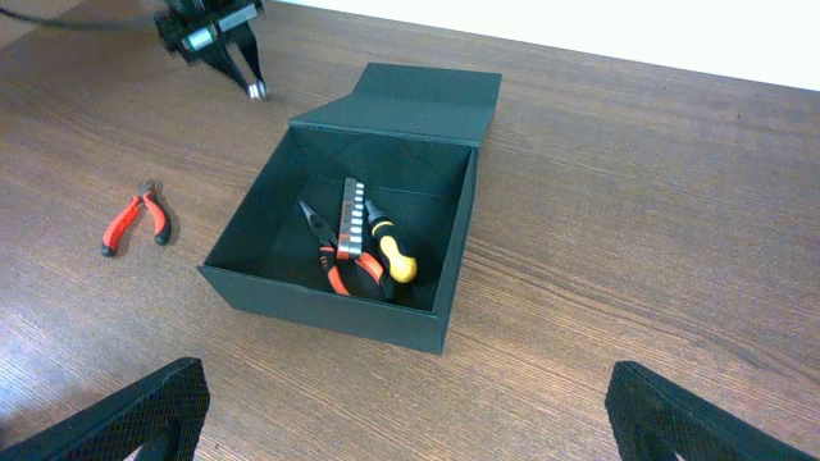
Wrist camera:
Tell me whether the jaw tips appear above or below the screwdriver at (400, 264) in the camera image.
The jaw tips appear below the screwdriver at (400, 264) in the camera image.
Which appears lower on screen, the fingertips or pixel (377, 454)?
In the frame, pixel (377, 454) appears lower than the fingertips.
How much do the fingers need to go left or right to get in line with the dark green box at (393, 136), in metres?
Probably 0.015 metres left.
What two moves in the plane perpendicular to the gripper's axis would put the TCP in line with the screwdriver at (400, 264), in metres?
The gripper should go 0.007 metres left and 0.118 metres down.
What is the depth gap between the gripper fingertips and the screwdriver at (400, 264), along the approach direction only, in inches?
Roughly 10.4 inches.
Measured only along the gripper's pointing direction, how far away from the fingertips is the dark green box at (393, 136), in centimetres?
Close to 34.2 centimetres.
